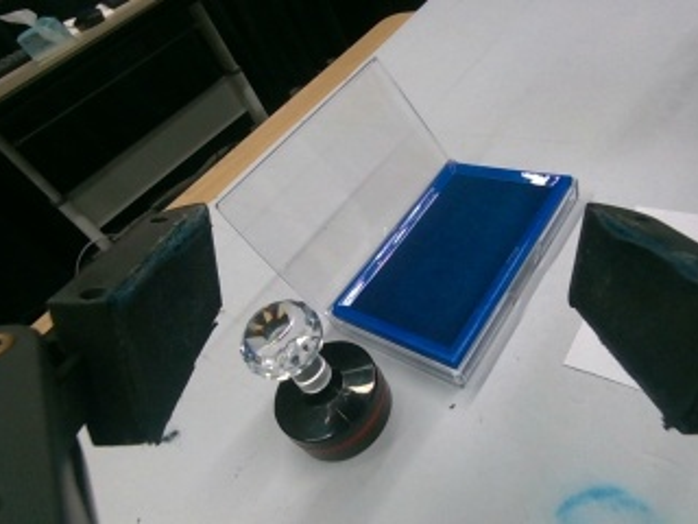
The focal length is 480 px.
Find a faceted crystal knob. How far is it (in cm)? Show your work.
Pixel: (282, 339)
Edge pixels: (277, 379), (305, 306)
Apparent size = sqrt((305 - 277)^2 + (379 - 306)^2) = 78 px
Real size ≈ 3.0 cm
Distance from the camera = focal length * real size / apparent size = 480 * 3.0 / 78 = 18.5 cm
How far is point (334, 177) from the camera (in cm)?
27.9
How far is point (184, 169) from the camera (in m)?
1.69
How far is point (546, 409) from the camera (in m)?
0.20
